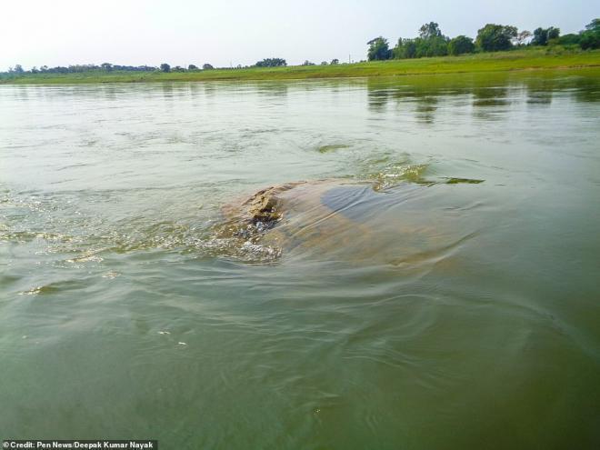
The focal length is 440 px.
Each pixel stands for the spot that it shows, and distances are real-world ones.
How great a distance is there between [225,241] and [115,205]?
2.78 metres

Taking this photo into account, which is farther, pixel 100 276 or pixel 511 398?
pixel 100 276

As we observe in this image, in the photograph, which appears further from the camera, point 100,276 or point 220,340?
point 100,276

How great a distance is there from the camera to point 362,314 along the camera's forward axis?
357 centimetres

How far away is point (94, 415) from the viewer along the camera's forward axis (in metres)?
2.61

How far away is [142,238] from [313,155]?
6358 mm

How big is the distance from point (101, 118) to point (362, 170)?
16.4 metres

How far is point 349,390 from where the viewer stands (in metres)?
2.73

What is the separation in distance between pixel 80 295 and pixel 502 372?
3.62 meters

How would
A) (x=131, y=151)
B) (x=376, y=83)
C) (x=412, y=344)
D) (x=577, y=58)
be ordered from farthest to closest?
(x=577, y=58) > (x=376, y=83) > (x=131, y=151) > (x=412, y=344)

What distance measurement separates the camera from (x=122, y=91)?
52.3 m

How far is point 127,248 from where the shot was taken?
18.0 ft

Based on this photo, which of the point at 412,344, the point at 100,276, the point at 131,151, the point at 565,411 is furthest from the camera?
the point at 131,151

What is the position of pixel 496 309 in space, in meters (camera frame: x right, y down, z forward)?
(1.60, 0.69, 3.58)

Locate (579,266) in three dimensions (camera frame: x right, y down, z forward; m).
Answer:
(2.69, 0.40, 4.24)

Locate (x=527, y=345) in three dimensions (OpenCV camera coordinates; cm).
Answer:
(160, 85, 311)

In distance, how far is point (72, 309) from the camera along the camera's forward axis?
12.7ft

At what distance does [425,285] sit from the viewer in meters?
4.03

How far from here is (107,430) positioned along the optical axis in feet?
8.21

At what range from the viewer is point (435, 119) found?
622 inches

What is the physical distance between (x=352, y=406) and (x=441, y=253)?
253cm

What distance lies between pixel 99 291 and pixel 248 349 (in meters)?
1.89

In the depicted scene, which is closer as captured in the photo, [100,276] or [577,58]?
[100,276]
